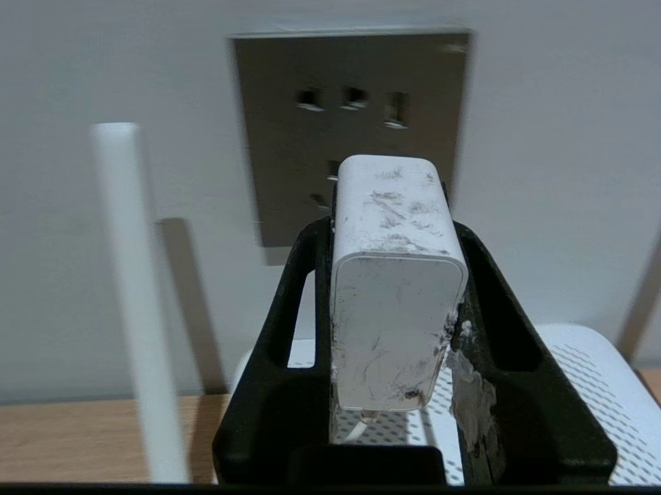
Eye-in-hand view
| depth at the grey wall socket at [291, 172] (mm) | 188 |
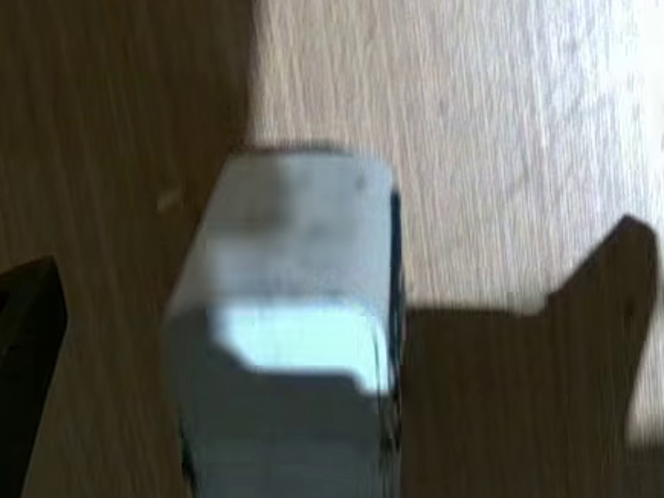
| depth at the surface at [487, 318] (mm) | 173 |
